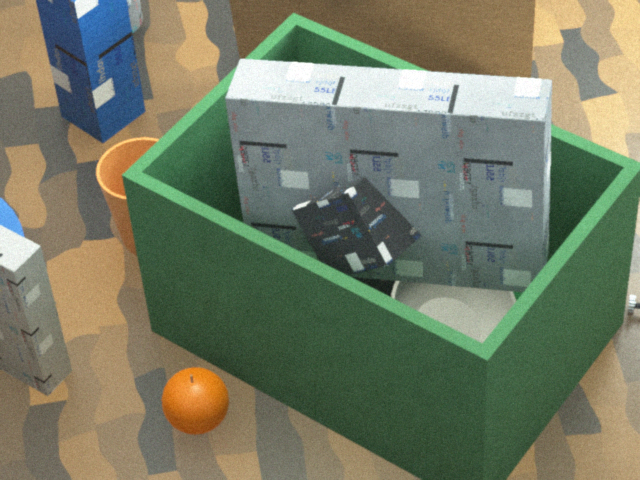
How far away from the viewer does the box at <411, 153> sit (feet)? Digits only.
4.6

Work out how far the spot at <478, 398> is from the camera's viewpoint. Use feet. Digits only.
4.6

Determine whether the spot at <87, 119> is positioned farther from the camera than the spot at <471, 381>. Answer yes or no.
Yes

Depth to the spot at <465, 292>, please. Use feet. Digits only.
5.1

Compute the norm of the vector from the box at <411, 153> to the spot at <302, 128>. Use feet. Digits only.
0.3

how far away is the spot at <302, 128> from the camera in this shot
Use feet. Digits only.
4.7

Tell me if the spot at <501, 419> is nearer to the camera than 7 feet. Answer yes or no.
Yes

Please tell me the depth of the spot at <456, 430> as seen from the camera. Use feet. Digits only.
4.8

